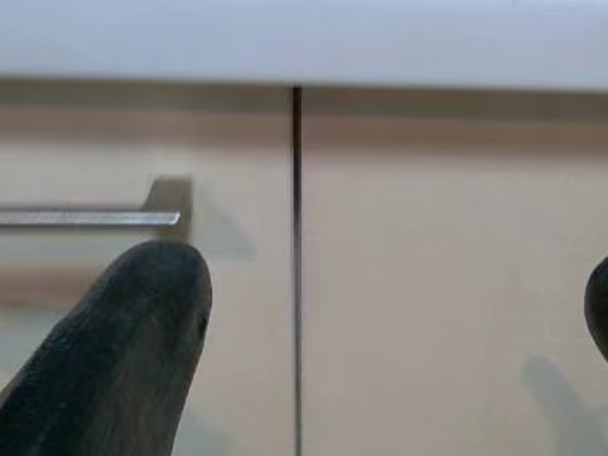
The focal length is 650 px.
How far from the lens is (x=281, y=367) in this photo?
1.114 feet

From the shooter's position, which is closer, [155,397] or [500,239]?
[155,397]

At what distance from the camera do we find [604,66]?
0.795 feet

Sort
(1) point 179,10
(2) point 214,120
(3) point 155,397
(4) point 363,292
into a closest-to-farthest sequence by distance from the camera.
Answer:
(3) point 155,397 → (1) point 179,10 → (2) point 214,120 → (4) point 363,292

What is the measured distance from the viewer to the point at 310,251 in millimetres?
304

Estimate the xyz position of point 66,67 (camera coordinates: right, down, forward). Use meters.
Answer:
(-0.086, -0.058, 0.241)

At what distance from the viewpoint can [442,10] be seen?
234 millimetres

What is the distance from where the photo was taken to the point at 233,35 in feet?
0.780

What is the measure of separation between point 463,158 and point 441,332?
9.7 centimetres

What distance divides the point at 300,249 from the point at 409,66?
10.4 centimetres

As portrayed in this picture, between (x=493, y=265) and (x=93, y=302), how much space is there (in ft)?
0.834

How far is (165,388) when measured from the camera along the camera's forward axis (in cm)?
8.4

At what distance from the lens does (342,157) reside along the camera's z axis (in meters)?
0.280

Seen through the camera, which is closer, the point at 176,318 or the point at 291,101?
the point at 176,318

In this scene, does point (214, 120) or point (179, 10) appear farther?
point (214, 120)

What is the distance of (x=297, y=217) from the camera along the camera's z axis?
11.73 inches

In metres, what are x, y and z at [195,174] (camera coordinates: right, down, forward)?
(-0.046, -0.023, 0.282)

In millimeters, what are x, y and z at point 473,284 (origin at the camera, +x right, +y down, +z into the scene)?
(84, 28, 312)

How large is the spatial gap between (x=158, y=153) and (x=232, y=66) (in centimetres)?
5.5

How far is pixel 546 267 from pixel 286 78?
15.9 centimetres

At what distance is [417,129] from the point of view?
274 mm

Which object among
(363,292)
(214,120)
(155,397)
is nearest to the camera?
(155,397)

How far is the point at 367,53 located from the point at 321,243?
96 millimetres
